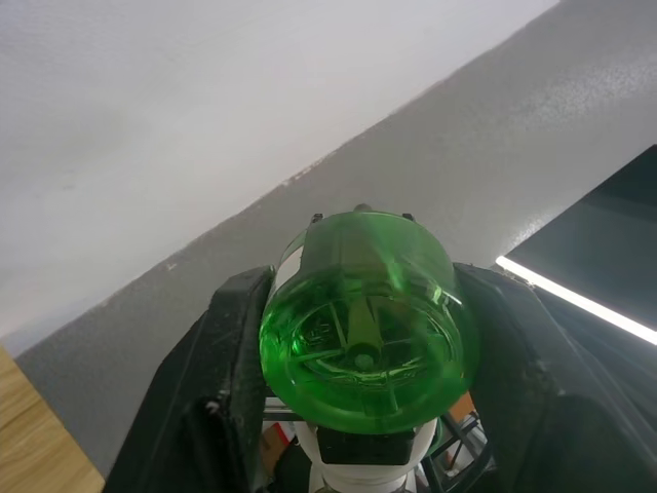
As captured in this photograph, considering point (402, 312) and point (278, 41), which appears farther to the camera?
point (278, 41)

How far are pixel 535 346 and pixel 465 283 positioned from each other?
0.022 metres

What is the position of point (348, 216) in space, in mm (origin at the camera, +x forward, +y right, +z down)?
(93, 5, -6)

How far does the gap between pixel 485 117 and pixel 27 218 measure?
2.424 feet

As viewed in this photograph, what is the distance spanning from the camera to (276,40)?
0.862 ft

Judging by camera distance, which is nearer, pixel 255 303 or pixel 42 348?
pixel 255 303

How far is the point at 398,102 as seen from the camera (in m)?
0.665

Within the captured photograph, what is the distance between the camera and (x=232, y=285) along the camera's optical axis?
0.084m

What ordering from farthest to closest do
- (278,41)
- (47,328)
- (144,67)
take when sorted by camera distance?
(47,328)
(278,41)
(144,67)

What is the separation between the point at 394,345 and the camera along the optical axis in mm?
74

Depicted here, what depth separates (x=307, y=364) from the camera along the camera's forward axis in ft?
0.253

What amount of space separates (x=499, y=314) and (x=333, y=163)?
2.155 feet

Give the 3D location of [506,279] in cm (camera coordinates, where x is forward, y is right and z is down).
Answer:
(7.9, 3.5, 0.7)

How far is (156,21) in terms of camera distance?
0.604 feet

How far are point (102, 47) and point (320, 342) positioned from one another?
0.564ft

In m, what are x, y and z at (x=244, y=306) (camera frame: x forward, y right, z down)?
(0.075, -0.015, 0.012)

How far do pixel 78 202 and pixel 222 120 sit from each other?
0.390ft

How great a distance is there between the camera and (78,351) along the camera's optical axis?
0.663 metres

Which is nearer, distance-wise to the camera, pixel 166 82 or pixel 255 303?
pixel 255 303

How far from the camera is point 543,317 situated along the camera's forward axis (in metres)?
0.069

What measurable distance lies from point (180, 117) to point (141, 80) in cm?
5.8

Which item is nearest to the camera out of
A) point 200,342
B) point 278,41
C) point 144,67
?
point 200,342

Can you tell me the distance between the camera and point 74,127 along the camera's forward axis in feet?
0.691
